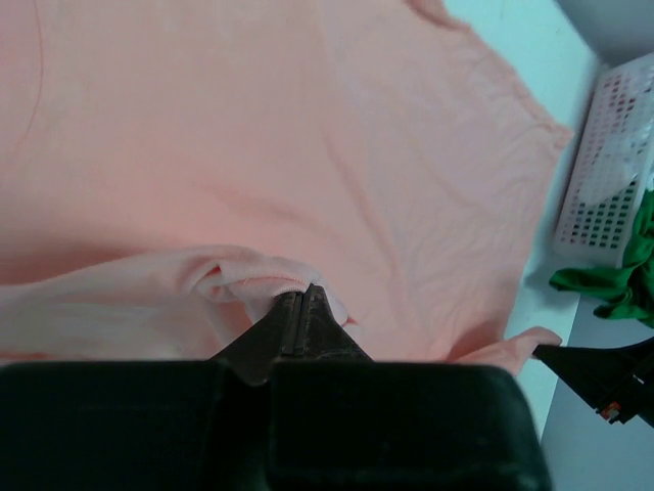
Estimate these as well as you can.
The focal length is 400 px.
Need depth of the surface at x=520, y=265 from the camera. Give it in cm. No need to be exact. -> 56 cm
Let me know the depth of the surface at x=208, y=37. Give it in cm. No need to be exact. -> 25 cm
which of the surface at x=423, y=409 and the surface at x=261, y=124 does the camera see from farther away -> the surface at x=261, y=124
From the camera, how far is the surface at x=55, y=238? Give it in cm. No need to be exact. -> 22 cm
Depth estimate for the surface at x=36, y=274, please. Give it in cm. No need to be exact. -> 22 cm
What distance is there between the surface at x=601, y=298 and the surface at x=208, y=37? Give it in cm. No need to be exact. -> 56 cm
